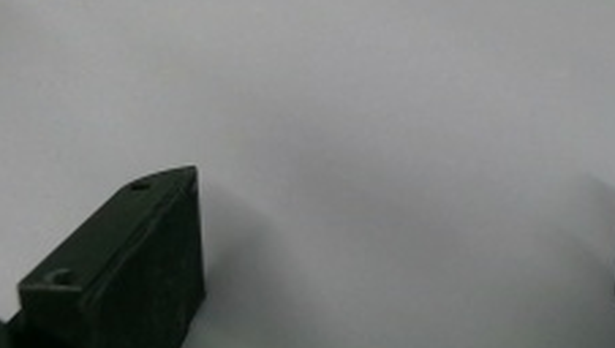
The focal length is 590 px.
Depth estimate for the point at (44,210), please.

approximately 11.7 centimeters

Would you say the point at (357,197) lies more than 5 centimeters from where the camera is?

yep

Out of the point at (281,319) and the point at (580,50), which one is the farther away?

the point at (580,50)

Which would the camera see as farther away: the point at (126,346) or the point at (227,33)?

the point at (227,33)

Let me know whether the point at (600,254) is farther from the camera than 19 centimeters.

nope

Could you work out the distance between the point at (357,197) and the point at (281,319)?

approximately 2.7 centimeters

